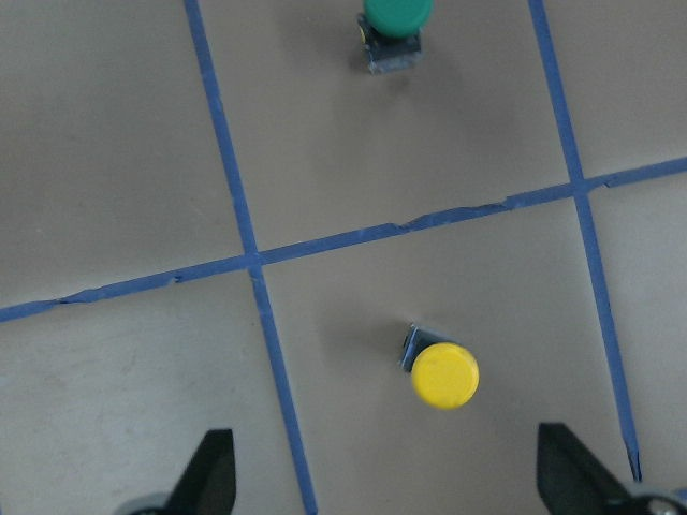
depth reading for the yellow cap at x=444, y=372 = 28.6 cm
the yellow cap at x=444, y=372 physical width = 3.8 cm
